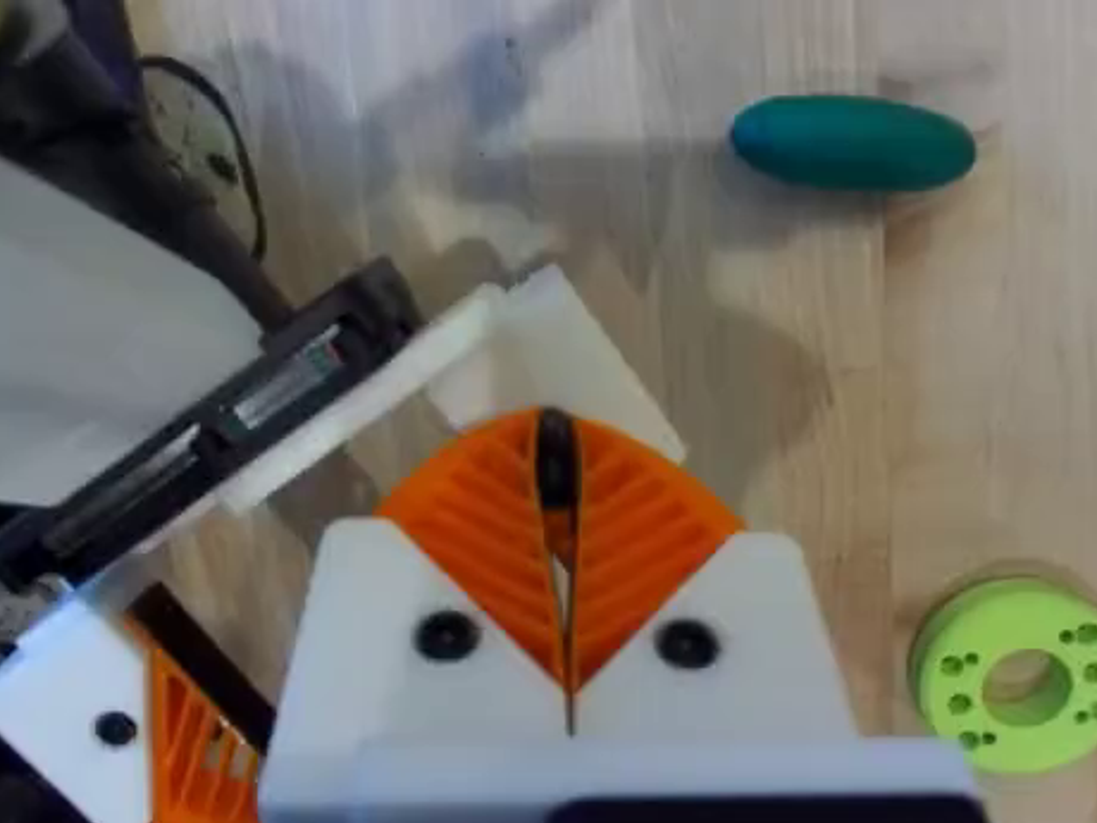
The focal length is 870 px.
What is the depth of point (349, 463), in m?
0.389
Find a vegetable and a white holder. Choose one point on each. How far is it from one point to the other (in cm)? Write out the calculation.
Vegetable: pixel (854, 144), depth: about 31.5 cm
White holder: pixel (580, 359), depth: about 19.4 cm
Offset across the image: about 13.4 cm
Depth offset = 31.5 - 19.4 = 12.1 cm
Total distance = sqrt(offset across the image^2 + depth offset^2) = sqrt(13.4^2 + 12.1^2) = 18.1 cm
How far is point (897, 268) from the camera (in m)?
0.355
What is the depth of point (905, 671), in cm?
40.0
